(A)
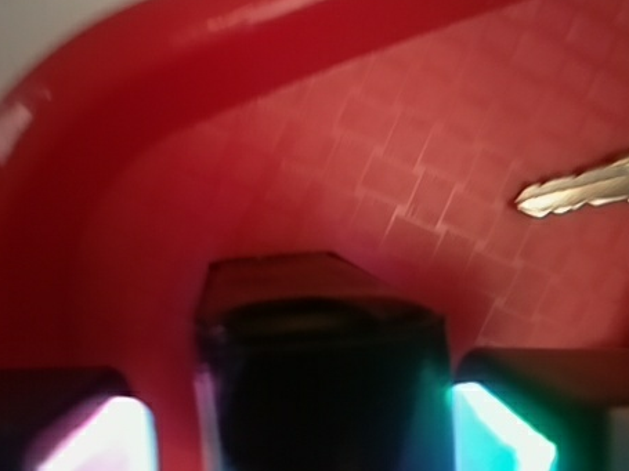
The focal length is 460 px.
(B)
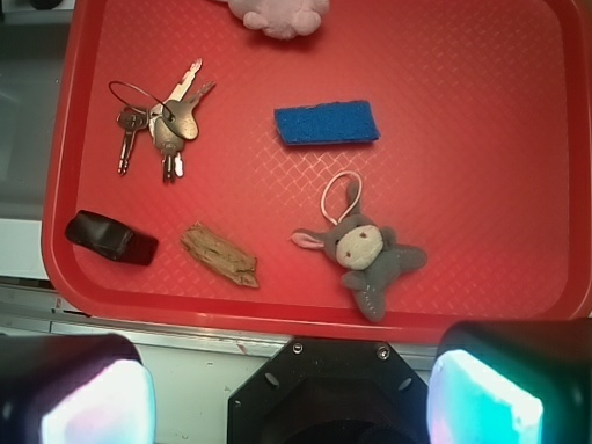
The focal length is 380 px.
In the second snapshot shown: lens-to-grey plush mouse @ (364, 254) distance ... 24 centimeters
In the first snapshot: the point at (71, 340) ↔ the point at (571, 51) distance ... 11 centimeters
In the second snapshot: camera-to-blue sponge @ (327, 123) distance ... 27 centimeters
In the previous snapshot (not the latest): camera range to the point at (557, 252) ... 9 centimeters
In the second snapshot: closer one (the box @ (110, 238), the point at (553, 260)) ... the box @ (110, 238)
